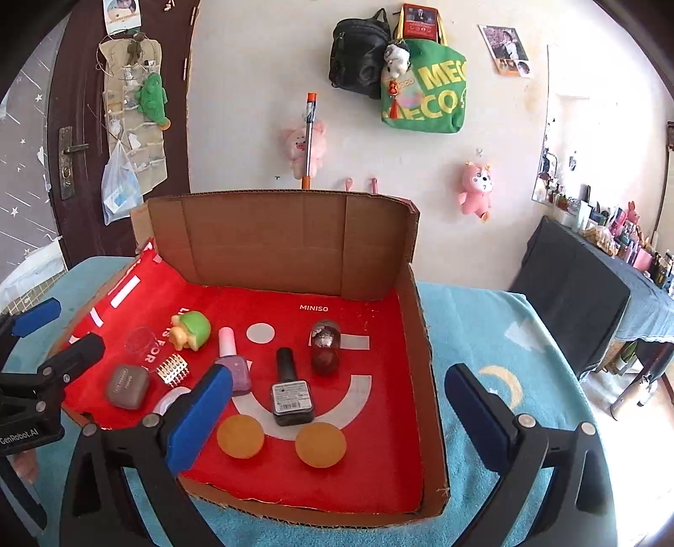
Is a small leftward camera yaw a good way to centre the green-and-yellow toy? Yes.
Making a two-panel strip of the black bottle at (291,390) and the studded gold cylinder at (173,369) arranged as they are in the photo, which panel goes on the right, the studded gold cylinder at (173,369) or the black bottle at (291,390)? The black bottle.
Where would the grey eye-shadow case at (126,384) land, bottom or top, once the image is given a quarter-turn counterclockwise? Bottom.
Should the operator aim the camera further left or right to frame the studded gold cylinder at (173,369) in the middle? Left.
Suppose the green-and-yellow toy slid a tiny bit right within the picture. Would its on-screen distance from the dark red bottle at (325,351) grow? No.
